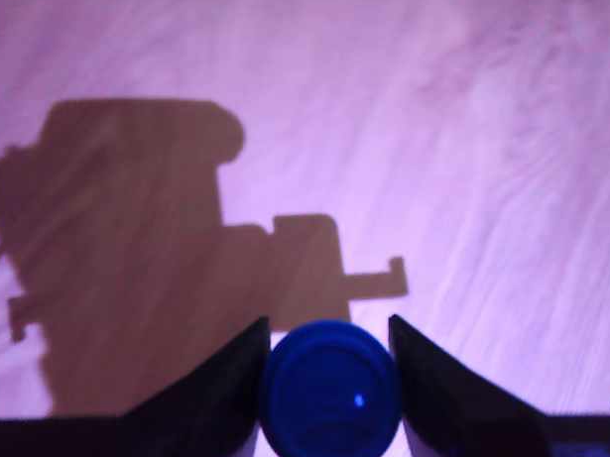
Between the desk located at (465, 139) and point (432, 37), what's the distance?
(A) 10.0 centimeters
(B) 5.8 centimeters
B
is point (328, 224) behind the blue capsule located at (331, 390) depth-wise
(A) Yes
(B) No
A
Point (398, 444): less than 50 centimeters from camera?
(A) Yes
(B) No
A
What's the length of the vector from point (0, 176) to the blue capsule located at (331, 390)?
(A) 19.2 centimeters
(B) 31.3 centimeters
A
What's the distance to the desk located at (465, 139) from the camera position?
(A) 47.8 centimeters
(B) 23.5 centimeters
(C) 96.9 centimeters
B
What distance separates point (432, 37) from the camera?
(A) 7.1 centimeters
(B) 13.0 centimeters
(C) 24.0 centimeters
C
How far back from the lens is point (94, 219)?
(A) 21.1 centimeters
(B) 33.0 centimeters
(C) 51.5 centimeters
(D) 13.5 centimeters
A
